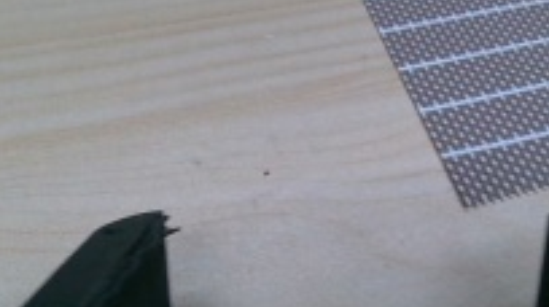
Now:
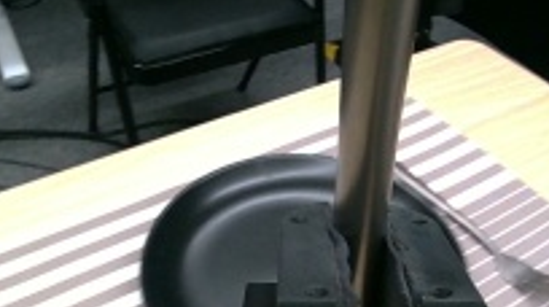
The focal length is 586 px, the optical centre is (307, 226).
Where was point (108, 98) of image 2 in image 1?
out of view
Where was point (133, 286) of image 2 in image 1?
out of view
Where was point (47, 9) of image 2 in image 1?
out of view
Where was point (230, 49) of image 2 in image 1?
out of view
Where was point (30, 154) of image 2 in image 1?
out of view
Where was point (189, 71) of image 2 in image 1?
out of view
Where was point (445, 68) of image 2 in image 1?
out of view
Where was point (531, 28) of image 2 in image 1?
out of view
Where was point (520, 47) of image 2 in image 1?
out of view
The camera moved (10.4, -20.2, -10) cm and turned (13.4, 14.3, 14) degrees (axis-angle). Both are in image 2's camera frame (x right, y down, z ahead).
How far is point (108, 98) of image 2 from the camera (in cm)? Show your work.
Same point in image 1: out of view, so can't triangulate
Depth ≈ 155.3 cm
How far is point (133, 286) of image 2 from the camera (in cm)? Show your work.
Same point in image 1: out of view, so can't triangulate
Depth ≈ 38.9 cm
